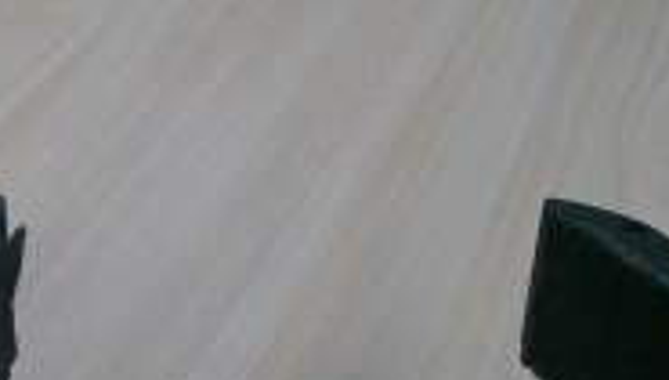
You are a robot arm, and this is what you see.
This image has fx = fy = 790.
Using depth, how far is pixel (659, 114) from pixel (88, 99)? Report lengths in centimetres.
15.3 cm
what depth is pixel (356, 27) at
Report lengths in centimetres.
23.4 cm
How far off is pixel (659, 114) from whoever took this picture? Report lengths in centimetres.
22.8 cm
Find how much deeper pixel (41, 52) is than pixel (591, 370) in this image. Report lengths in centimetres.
11.5 cm
